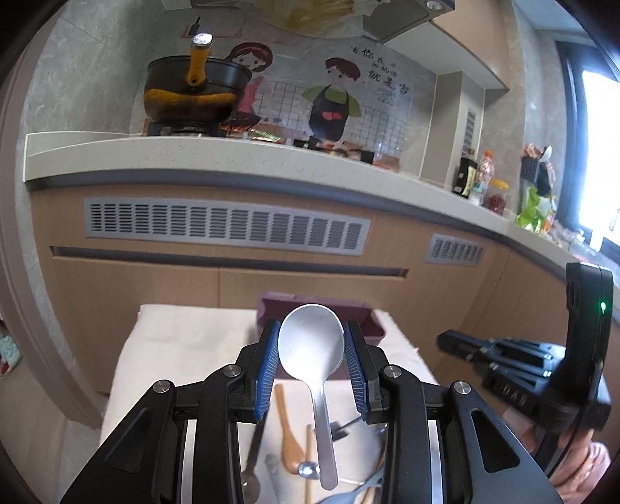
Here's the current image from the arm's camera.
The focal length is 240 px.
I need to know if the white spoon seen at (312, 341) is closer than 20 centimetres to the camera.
Yes
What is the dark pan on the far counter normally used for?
It is normally used for cooking food on a stove.
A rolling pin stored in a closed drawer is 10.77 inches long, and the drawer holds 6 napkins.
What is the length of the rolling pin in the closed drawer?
The rolling pin is 10.77 inches long.
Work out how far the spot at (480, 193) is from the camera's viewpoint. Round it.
80 centimetres
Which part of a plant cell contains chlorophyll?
The chloroplast
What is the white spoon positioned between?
The two gripper jaws
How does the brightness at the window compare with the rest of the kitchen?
The window is very bright and washed out, while the rest of the kitchen is more dimly lit.
